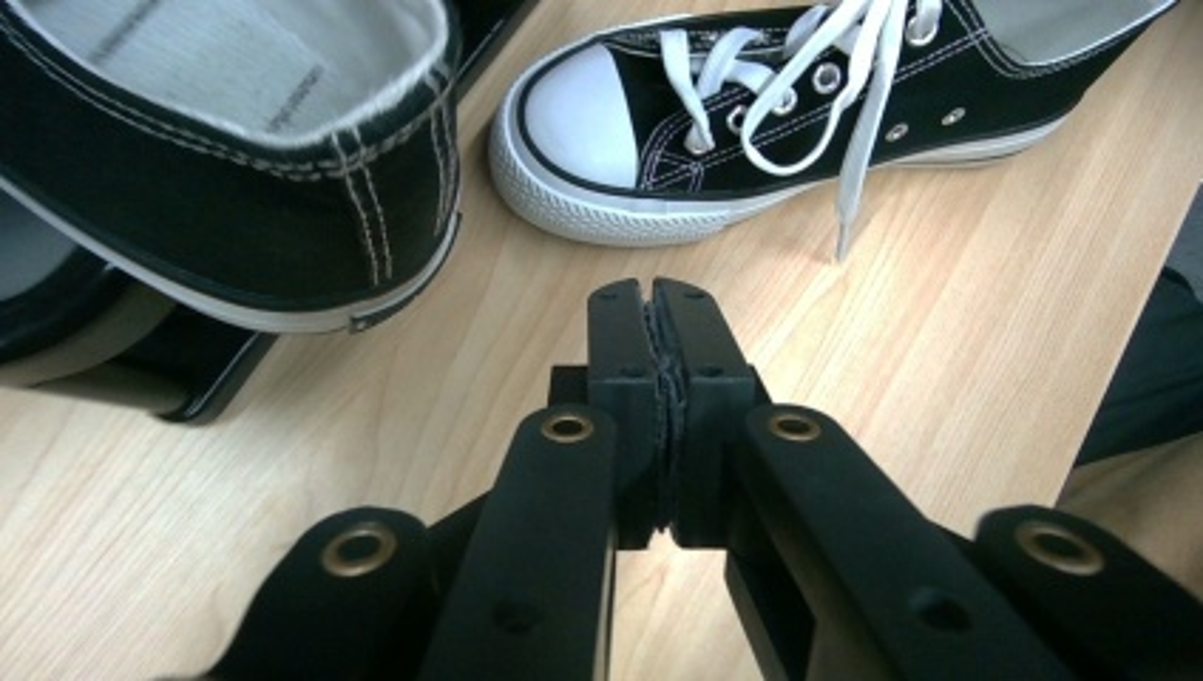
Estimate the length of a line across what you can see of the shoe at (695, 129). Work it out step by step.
Real size ≈ 22.9 cm
Endpoints: (495, 129), (1054, 129)
Size in the image = 1054 - 495 = 559 px
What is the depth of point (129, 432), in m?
0.230
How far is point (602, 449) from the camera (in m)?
0.073
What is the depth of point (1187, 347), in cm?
34.6
